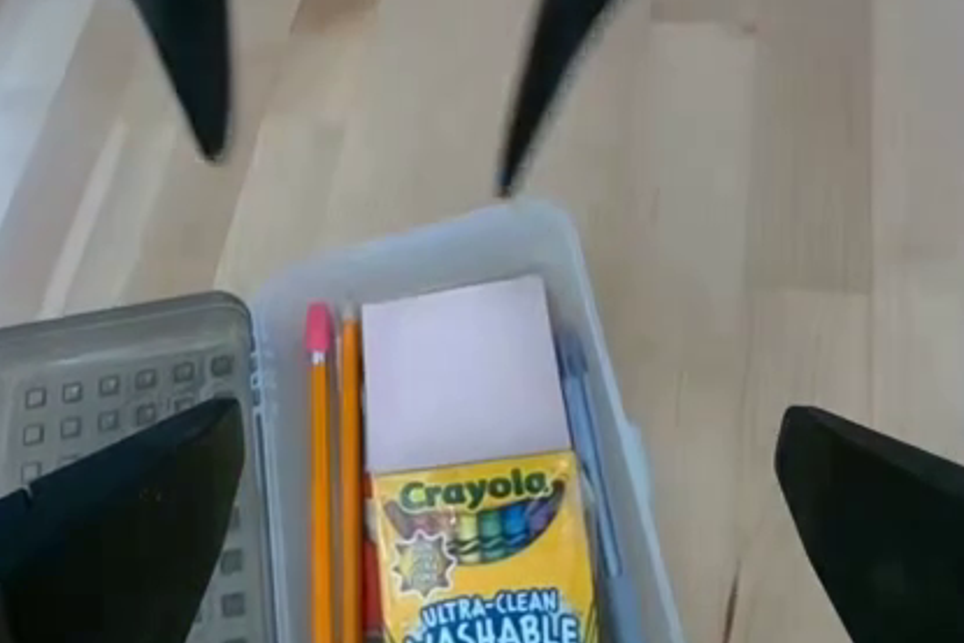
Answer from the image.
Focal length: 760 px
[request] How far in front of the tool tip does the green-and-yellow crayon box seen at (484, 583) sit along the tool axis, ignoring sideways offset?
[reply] roughly 10.3 centimeters
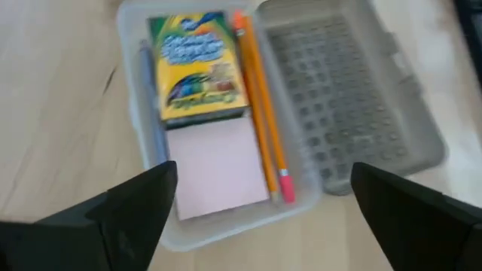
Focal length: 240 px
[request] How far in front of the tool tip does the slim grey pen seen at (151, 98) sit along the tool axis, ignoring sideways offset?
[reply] roughly 11.6 centimeters
